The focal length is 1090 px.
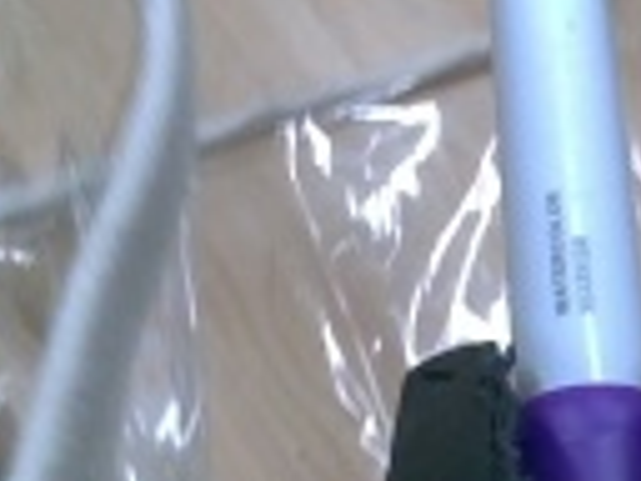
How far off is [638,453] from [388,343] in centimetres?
20.4

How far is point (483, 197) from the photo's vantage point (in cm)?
31.4

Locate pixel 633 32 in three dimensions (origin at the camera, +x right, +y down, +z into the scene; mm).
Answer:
(100, -66, 343)

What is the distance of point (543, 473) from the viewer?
9.0cm

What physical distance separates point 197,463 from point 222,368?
0.086 ft

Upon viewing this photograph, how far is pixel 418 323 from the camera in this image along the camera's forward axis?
29.4cm

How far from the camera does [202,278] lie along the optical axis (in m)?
0.302

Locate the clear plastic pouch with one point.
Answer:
(97,258)

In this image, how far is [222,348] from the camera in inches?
11.51

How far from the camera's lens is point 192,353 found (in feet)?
0.956

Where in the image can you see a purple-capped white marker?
(568, 232)

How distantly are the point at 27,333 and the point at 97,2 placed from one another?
4.27 inches

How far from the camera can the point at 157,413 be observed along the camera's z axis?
0.929 feet

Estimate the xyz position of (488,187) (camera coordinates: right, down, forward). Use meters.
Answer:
(0.049, -0.015, 0.315)

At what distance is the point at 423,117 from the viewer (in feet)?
1.073
